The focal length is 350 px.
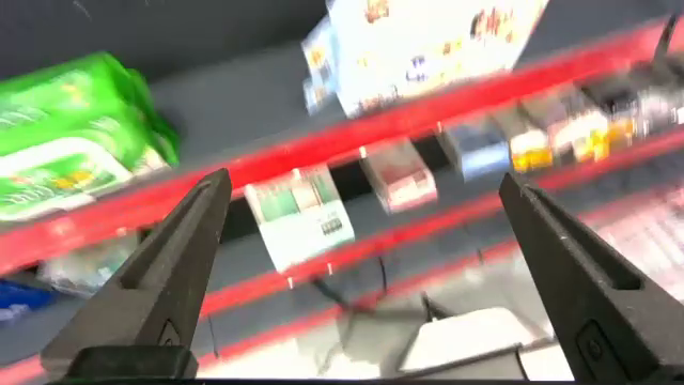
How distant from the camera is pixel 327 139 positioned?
0.384m

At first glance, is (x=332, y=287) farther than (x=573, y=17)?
Yes

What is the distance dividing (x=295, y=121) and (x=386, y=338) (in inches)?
40.92

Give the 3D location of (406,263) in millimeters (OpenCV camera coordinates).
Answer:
(216, 219, 1145)

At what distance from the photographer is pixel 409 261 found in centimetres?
114.8

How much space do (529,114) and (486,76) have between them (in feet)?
1.853

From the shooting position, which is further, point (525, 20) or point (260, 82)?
point (260, 82)

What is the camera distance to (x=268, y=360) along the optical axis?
1206 mm

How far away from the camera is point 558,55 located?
40.4cm

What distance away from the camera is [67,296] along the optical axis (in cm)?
83.7

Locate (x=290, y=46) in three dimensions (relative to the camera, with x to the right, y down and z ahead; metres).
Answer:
(-0.066, -0.195, 0.455)

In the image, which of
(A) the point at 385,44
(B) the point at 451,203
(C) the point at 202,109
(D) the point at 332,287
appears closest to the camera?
(A) the point at 385,44

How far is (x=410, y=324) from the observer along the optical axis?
1240mm

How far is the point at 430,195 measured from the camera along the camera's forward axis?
0.772 meters

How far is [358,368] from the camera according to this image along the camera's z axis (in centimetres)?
119.9

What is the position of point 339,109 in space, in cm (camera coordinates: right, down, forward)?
(-0.2, -9.8, 39.5)

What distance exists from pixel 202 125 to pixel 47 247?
0.214 m

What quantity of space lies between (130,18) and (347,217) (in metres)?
0.495

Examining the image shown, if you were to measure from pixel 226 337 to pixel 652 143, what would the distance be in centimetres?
126.5

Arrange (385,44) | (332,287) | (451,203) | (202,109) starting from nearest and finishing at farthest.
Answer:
(385,44), (202,109), (451,203), (332,287)

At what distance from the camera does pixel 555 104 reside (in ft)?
2.726

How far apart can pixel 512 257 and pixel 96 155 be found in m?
1.386

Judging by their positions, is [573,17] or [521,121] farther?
[521,121]
